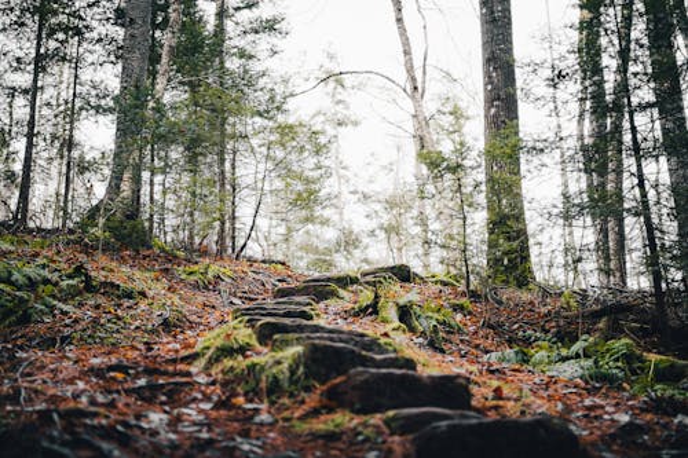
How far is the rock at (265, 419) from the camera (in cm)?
265.2
